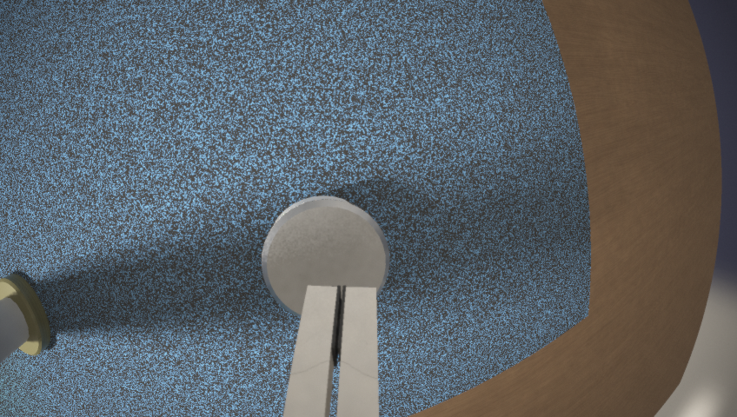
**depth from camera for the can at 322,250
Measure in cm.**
Roughly 18.6 cm from the viewpoint.

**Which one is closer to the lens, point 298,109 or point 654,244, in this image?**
Point 298,109 is nearer the lens.

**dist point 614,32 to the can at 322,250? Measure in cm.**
Looks like 194.5 cm.

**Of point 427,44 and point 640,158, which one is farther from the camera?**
point 640,158

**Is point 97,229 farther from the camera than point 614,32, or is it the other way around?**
I'd go with point 614,32.

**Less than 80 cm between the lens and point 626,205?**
No

